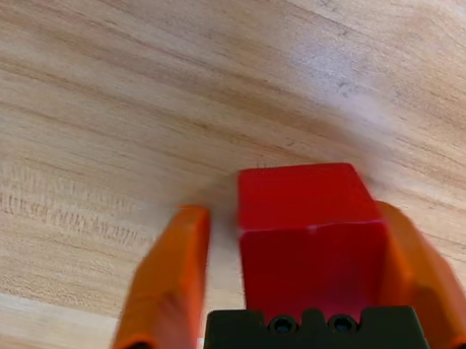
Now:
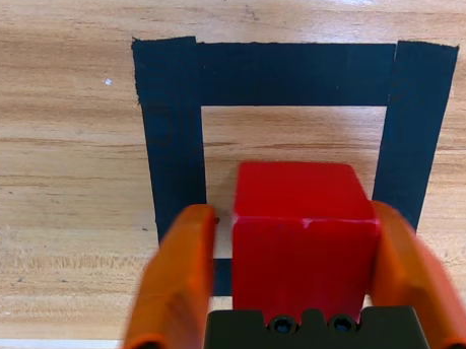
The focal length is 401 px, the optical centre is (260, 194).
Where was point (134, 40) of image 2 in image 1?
out of view
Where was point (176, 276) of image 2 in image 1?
on the gripper
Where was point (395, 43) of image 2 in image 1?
out of view
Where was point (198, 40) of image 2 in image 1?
out of view
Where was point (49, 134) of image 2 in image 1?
out of view
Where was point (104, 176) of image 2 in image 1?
out of view
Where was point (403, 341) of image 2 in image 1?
on the gripper
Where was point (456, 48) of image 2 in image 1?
out of view
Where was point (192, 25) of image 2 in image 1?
out of view
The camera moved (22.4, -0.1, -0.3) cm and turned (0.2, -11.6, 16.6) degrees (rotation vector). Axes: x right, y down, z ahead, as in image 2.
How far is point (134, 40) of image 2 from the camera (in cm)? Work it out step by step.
Same point in image 1: out of view, so can't triangulate
Depth: about 12.4 cm
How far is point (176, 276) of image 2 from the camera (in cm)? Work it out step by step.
Same point in image 1: it moves with the camera, so can't triangulate
Depth: about 10.6 cm
